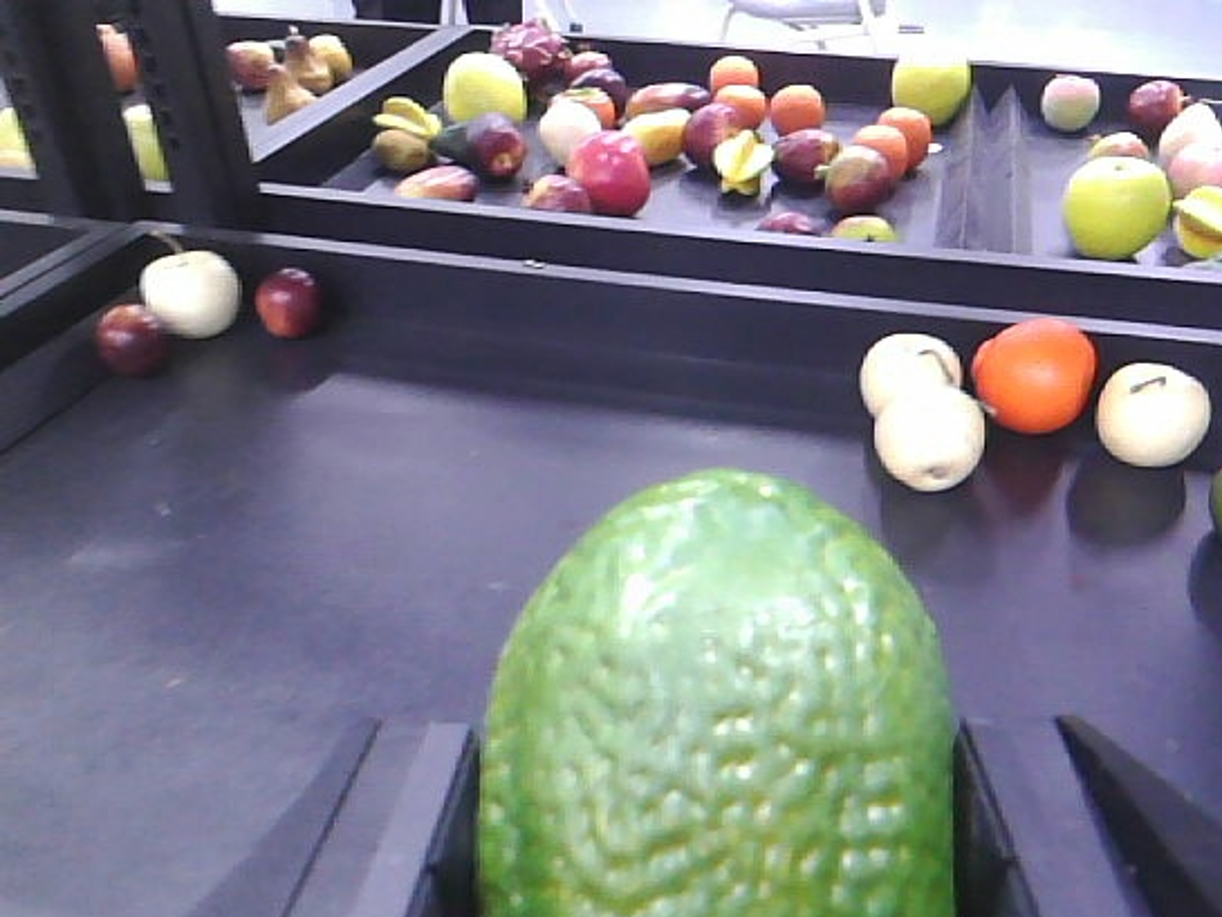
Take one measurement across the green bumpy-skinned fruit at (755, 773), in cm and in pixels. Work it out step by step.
Actual size: about 4.8 cm
Edges: (480, 773), (951, 773)
Size in pixels = 951 - 480 = 471 px
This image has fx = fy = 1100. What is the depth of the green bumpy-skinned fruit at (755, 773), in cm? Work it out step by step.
Depth = focal length * actual size / size in pixels = 1100 * 4.8 / 471 = 11.2 cm
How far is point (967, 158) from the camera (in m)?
1.383
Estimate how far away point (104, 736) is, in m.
0.658
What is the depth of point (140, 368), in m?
0.993
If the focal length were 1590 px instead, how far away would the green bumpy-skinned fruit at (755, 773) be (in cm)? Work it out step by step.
Depth = focal length * actual size / size in pixels = 1590 * 4.8 / 471 = 16.2 cm
